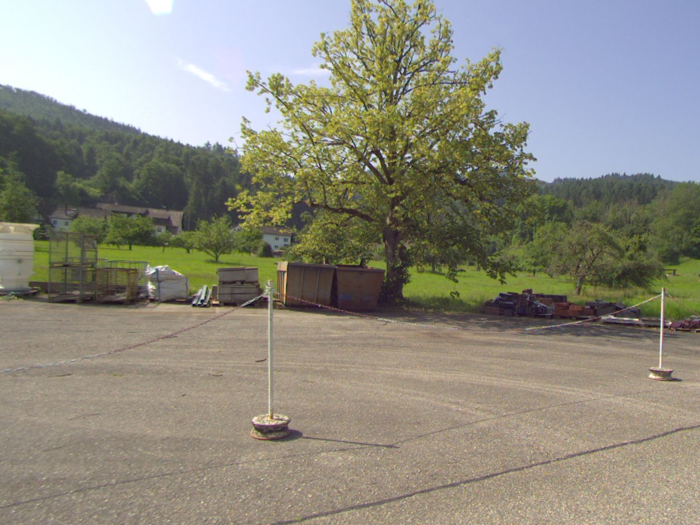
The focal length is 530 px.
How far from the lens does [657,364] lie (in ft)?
25.2

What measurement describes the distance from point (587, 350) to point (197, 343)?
7.29 m

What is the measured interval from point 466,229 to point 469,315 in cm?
362

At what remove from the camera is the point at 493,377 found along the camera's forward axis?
7270mm

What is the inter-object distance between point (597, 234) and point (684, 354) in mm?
37561

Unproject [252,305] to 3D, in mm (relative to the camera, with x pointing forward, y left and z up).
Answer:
(16024, 2827, -1234)

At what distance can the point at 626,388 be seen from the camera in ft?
22.2

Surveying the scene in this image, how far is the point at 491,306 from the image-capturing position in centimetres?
1760

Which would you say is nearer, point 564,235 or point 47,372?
point 47,372

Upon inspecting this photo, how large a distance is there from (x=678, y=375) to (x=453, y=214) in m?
10.9

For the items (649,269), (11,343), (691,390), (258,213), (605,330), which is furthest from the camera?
(649,269)

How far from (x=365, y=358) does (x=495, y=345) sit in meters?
3.09

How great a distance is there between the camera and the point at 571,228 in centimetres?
4602

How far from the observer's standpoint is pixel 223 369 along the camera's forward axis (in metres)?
7.55

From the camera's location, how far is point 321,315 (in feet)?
47.3

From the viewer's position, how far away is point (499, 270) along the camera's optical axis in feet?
62.8

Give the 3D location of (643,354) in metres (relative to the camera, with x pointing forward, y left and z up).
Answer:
(9.47, -5.54, -1.66)

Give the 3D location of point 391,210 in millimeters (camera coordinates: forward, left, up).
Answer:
(16943, -1364, 1600)

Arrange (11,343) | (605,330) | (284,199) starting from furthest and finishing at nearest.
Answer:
(284,199), (605,330), (11,343)

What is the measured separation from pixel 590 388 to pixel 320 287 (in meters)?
10.7

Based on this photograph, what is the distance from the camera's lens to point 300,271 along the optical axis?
53.3 ft

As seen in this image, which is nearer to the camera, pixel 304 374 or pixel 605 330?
pixel 304 374
